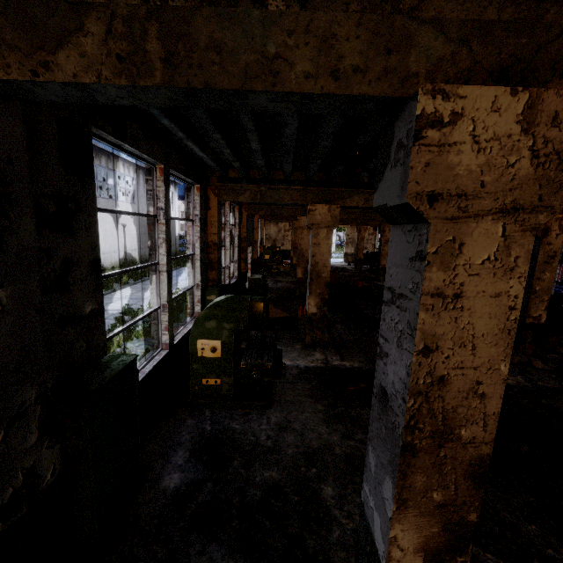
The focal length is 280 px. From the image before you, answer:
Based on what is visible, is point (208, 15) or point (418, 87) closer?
point (208, 15)

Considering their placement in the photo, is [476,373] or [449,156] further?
[476,373]

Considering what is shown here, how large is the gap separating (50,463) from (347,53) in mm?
3410

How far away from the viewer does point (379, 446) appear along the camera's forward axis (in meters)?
2.02

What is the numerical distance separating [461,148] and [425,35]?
0.56 metres

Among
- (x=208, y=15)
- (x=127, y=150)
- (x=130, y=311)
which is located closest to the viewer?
(x=208, y=15)

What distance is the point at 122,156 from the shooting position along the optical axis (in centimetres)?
1992

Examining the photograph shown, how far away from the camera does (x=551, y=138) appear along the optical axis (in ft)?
4.51

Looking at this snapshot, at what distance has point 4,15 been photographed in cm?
134

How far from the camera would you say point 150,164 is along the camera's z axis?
4.36 m

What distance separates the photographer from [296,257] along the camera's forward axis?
63.9 ft

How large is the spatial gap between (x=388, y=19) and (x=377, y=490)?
2.82 meters

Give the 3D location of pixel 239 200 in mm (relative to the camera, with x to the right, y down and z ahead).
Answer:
(-1092, -2127, 7359)

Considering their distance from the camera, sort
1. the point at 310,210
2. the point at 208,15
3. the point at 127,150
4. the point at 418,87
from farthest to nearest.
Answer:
1. the point at 310,210
2. the point at 127,150
3. the point at 418,87
4. the point at 208,15

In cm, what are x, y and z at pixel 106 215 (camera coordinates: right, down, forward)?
(-1184, -442, 1898)

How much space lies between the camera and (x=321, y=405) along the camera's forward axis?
532 centimetres

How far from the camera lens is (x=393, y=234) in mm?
1932

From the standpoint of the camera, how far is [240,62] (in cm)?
141

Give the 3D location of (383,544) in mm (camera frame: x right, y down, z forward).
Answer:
(680, 1756, 1883)

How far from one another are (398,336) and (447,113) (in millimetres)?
1233

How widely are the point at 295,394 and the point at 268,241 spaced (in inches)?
1030

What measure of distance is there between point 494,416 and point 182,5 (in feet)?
8.85

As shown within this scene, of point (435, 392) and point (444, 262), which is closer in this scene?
point (444, 262)
